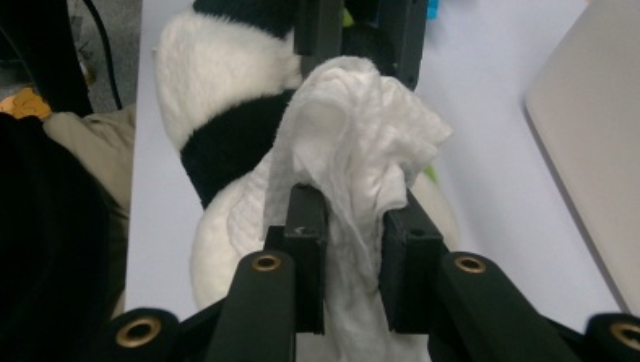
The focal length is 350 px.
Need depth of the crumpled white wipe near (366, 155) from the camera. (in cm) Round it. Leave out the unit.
8

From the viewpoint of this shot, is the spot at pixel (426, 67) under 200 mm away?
no

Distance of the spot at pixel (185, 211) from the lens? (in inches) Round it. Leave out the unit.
10

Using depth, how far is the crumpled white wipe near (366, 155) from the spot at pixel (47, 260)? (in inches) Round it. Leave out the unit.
12

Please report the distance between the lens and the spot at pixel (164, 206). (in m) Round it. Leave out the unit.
0.25

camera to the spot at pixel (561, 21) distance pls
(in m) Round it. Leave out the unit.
0.40

